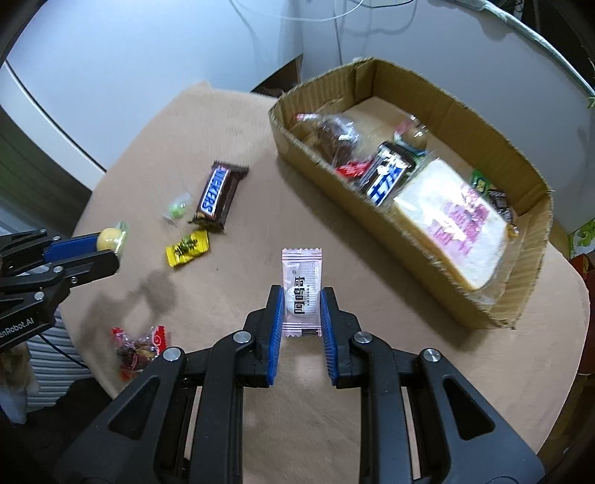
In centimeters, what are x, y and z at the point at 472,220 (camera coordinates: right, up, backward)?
(13.8, 1.1, -14.4)

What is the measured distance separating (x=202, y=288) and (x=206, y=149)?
6.59 inches

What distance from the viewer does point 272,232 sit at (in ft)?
0.667

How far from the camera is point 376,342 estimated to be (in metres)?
0.075

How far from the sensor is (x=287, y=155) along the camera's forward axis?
20.5 centimetres

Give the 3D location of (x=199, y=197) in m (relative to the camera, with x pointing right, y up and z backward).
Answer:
(-0.107, 0.041, -0.226)

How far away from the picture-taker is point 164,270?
0.656 ft

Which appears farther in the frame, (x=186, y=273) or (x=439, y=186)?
(x=186, y=273)

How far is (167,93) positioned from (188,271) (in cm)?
33.8

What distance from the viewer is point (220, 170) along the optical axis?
0.213 m

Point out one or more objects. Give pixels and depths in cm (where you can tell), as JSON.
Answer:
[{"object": "pink-white candy sachet", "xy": [301, 290], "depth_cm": 12.3}, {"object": "red-wrapped snack", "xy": [140, 350], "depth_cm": 14.6}, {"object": "cardboard box", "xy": [521, 294]}, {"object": "bread pack", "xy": [453, 238], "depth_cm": 14.0}, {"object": "green candy", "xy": [178, 209], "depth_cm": 21.3}, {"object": "yellow candy", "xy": [188, 247], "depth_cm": 19.8}]

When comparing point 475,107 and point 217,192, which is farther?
point 475,107

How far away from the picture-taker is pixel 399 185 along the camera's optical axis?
0.601ft

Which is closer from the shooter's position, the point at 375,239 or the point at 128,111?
the point at 375,239

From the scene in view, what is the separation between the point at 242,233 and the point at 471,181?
0.795ft

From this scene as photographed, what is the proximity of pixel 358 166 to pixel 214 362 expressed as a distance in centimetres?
18.4

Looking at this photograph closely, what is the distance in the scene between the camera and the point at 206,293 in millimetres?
188

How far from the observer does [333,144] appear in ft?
0.621
